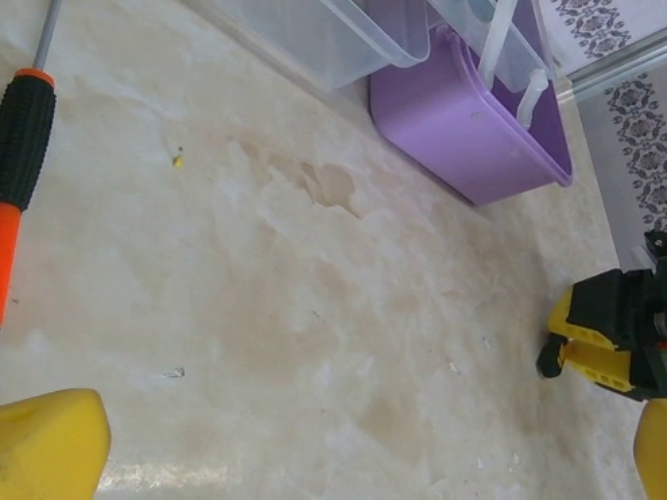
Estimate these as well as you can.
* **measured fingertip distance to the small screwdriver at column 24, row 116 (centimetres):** 13.1
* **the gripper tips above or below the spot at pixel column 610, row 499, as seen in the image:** above
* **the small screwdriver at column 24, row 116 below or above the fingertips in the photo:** above
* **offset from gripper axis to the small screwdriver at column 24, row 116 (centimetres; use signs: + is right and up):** [-9.9, 3.5]
